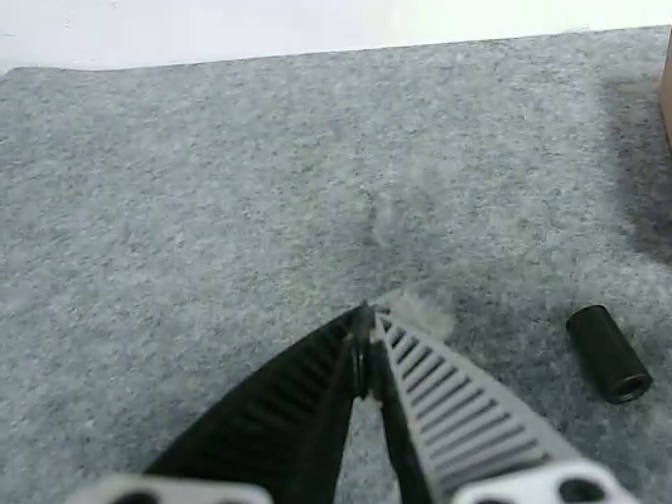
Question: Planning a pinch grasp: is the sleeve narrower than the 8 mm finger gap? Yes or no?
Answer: No.

